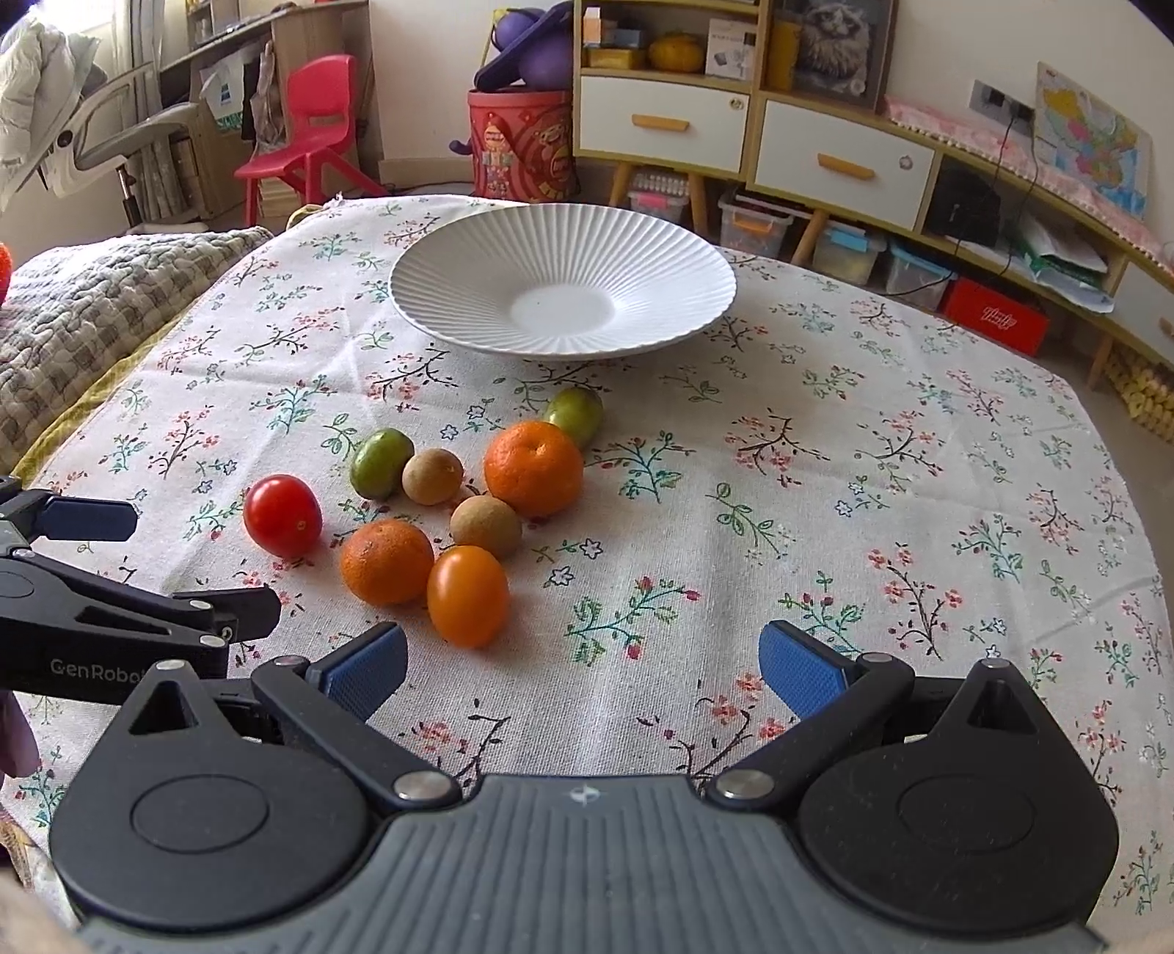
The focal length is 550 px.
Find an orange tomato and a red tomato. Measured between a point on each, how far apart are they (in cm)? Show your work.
Orange tomato: at (467, 581), depth: about 18.4 cm
Red tomato: at (283, 514), depth: about 19.8 cm
Gap in the image plane: about 8.4 cm
Depth gap = 19.8 - 18.4 = 1.4 cm
Straight-line distance = sqrt(gap in the image plane^2 + depth gap^2) = sqrt(8.4^2 + 1.4^2) = 8.5 cm
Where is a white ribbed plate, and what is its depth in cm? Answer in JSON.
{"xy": [523, 279], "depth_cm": 34.9}
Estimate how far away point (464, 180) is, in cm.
140.0
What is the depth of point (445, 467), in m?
0.23
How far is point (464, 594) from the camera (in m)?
0.18
